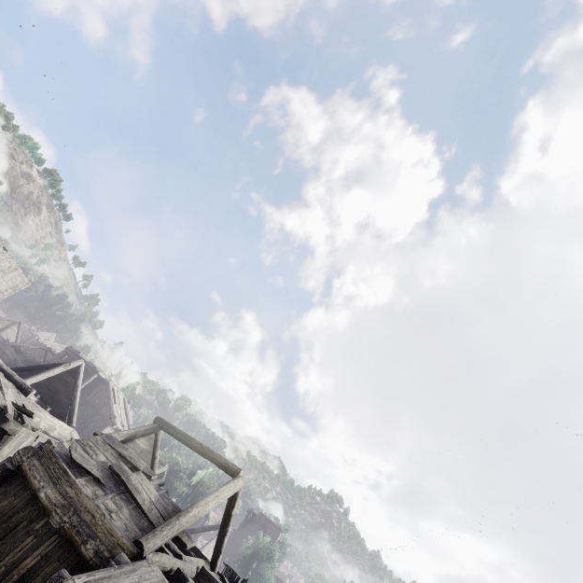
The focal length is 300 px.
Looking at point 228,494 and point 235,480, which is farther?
point 235,480

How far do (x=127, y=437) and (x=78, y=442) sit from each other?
7.19 feet

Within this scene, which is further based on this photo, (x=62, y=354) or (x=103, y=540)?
(x=62, y=354)

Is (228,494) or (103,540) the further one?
(228,494)

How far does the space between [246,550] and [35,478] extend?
36.4m

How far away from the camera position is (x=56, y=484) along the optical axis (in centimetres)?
833

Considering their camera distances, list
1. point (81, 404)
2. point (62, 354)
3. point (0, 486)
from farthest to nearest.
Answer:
point (62, 354)
point (81, 404)
point (0, 486)

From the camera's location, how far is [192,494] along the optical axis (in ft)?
133

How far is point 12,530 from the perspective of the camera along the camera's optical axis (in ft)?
25.0

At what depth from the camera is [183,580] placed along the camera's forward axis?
8.62 meters

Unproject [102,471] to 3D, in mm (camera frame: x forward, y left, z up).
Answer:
(9191, 5838, -5557)

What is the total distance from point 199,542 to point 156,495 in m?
59.4

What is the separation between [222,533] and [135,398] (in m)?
75.2

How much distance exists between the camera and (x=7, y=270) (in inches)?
1158

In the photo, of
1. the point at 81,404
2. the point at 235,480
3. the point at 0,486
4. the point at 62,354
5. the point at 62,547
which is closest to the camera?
the point at 62,547

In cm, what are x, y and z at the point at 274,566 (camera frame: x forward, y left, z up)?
(3661, 211, -3400)

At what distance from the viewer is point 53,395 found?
2020 centimetres

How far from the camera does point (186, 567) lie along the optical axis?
972 centimetres

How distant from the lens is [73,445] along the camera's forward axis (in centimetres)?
946

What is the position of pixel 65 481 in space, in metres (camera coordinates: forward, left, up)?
(8.39, 6.35, -5.36)

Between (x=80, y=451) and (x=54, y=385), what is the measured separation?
49.7ft

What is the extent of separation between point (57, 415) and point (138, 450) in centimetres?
1002

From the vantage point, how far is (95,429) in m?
33.3
